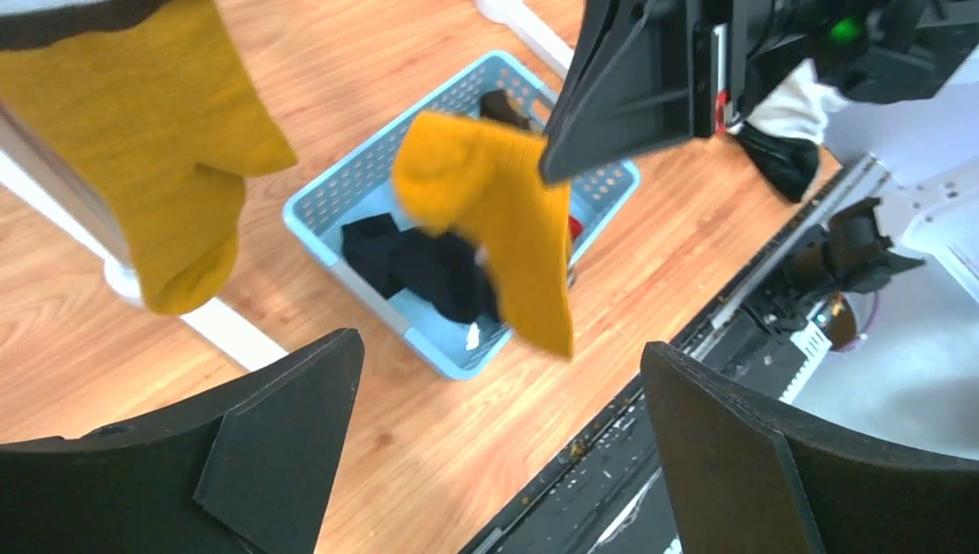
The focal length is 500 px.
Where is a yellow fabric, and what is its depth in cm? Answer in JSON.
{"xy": [137, 98], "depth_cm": 19.0}
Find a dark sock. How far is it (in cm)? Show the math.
Pixel: (783, 156)
Edge pixels: (762, 174), (794, 138)
Apparent span = √((794 - 762)² + (174 - 138)²) = 48 px
Actual span ≈ 6.3 cm
Depth = focal length · actual span / apparent span = 500 · 6.3 / 48 = 65.6 cm
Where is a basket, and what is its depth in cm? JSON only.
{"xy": [348, 195], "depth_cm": 47.1}
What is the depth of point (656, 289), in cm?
57.7
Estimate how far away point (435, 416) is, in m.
0.460
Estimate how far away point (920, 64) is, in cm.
26.2
